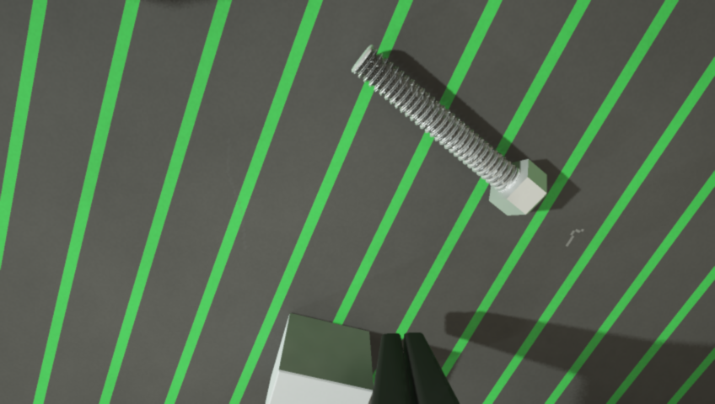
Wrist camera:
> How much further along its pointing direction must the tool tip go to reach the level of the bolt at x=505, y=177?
7 millimetres
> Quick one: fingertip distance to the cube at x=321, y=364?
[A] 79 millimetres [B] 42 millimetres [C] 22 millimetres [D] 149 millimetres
[C] 22 millimetres
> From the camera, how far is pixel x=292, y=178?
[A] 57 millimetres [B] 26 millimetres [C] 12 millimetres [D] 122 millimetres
[D] 122 millimetres
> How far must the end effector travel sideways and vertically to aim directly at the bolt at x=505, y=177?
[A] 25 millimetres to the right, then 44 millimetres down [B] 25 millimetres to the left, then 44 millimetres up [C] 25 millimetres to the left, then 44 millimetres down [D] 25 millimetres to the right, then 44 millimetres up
[D] 25 millimetres to the right, then 44 millimetres up
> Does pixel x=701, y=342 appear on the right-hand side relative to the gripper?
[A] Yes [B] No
[A] Yes
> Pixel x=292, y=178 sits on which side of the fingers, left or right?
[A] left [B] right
[A] left
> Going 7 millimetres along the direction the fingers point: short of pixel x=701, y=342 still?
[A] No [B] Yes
[B] Yes
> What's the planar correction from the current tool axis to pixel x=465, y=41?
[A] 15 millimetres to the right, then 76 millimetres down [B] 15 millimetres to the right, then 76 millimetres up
[B] 15 millimetres to the right, then 76 millimetres up
